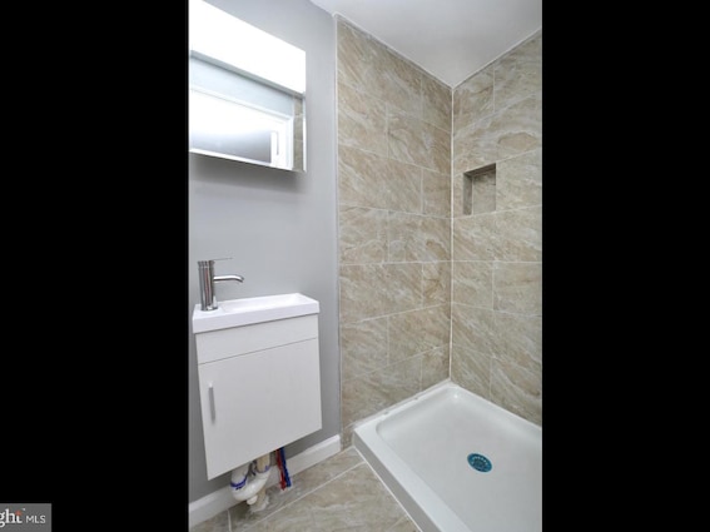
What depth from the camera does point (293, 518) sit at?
39.5 inches

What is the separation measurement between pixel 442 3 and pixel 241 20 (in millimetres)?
866

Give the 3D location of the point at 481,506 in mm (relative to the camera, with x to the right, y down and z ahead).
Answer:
(504, 957, 1048)

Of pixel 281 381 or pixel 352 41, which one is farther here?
pixel 352 41

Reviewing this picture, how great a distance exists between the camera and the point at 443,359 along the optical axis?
68.6 inches

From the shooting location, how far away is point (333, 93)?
1.27 metres

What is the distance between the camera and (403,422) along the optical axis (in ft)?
4.83

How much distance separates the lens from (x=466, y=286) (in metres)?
1.66

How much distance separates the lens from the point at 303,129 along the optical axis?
114cm

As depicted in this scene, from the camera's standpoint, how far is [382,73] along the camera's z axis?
54.9 inches

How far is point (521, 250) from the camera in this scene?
1371 millimetres

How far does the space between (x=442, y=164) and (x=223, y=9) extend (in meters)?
1.28

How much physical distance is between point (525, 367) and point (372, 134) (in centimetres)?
145

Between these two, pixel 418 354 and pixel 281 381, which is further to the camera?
pixel 418 354

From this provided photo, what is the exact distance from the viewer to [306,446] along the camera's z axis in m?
1.23

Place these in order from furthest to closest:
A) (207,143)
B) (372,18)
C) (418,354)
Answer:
1. (418,354)
2. (372,18)
3. (207,143)

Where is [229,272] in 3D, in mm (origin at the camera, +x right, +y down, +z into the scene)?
(-483, 24, 1059)

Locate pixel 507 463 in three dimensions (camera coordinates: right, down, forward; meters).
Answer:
(0.72, 0.93, 1.23)

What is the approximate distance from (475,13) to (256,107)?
1095 millimetres

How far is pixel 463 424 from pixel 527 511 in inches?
19.2

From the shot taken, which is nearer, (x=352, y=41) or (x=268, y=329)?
(x=268, y=329)

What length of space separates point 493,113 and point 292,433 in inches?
73.5

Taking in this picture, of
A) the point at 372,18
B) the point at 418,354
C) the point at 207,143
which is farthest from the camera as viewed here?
the point at 418,354
